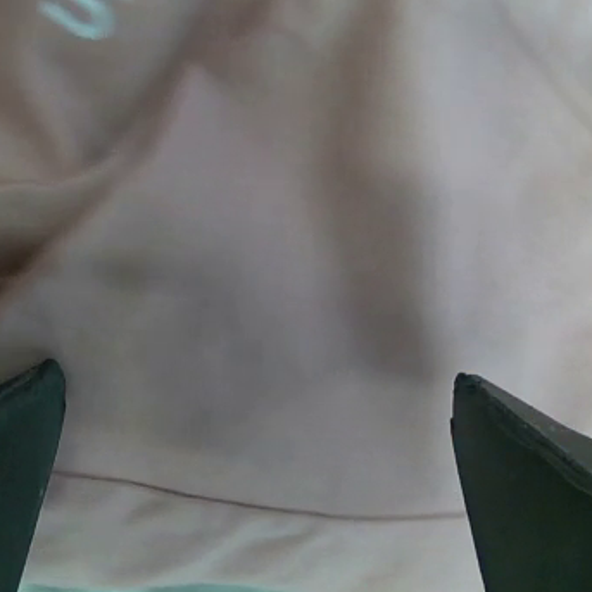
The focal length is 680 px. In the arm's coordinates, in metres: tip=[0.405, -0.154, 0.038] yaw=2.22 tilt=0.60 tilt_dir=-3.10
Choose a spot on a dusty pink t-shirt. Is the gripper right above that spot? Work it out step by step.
Dusty pink t-shirt: pixel (282, 157)
Where the gripper would land: (224, 339)
Gap right in the picture ≈ 0.014 m
Gap up in the picture ≈ 0.046 m
Picture right, in the arm's axes = (cos(yaw), sin(yaw)) = (cos(2.22), sin(2.22)) = (-0.605, 0.797)
Picture up, in the arm's axes = (-sin(yaw), cos(yaw)) = (-0.797, -0.605)
Move = gap right × picture right + gap up × picture up = 0.014 × (-0.605, 0.797) + 0.046 × (-0.797, -0.605) = (-0.045, -0.017) m
Target = tip + move = (0.405, -0.154) + (-0.045, -0.017) = (0.360, -0.171) m
Distance to move = √((-0.045)² + (-0.017)²) = 0.048 m
Lined up (within 0.02 m)? 0.048 ≥ 0.02, so no
